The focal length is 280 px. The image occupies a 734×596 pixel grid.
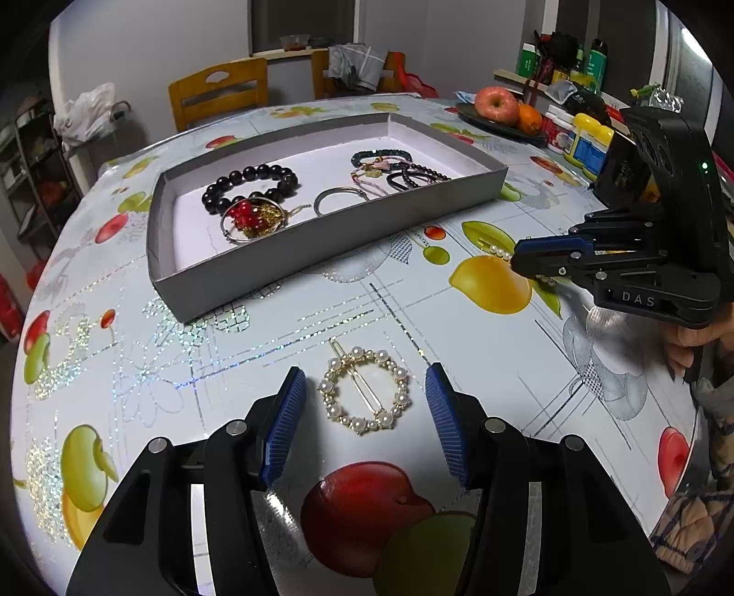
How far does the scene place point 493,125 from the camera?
0.406 meters

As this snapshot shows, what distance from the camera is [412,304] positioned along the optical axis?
0.530 ft

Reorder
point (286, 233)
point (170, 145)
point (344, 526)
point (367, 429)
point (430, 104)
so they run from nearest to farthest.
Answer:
1. point (344, 526)
2. point (367, 429)
3. point (286, 233)
4. point (170, 145)
5. point (430, 104)

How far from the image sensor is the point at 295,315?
15.4 centimetres

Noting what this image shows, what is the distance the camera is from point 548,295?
0.171m

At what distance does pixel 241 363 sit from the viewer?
0.133m

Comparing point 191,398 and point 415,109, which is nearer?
point 191,398

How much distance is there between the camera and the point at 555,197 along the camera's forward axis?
0.276m

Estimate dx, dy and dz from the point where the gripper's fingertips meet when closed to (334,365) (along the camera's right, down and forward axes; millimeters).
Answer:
(-16, -4, 5)

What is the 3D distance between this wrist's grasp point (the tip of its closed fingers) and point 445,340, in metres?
0.047

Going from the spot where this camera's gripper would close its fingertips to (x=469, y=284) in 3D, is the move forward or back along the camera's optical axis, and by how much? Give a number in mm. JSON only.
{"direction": "forward", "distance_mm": 43}

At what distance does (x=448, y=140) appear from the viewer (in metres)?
0.269

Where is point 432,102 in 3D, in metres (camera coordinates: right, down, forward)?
(0.161, -0.501, 0.561)

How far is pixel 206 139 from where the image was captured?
377mm

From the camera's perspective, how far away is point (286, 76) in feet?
3.069

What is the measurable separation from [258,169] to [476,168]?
223mm

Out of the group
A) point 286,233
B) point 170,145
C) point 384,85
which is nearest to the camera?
point 286,233

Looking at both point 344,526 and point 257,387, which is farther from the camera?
point 257,387

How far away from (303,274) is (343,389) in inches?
3.09

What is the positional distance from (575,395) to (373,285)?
0.140 m

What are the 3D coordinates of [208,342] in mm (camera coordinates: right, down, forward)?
(-89, 22, 139)

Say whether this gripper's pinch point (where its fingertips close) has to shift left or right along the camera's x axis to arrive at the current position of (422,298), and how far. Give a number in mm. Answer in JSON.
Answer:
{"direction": "right", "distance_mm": 33}

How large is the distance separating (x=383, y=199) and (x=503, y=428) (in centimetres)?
14.2

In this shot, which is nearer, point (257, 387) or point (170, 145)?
point (257, 387)

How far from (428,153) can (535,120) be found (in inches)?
13.10

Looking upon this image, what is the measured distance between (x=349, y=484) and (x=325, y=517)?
19 mm

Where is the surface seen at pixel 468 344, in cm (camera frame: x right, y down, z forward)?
(5.5, 2.2, 14.6)
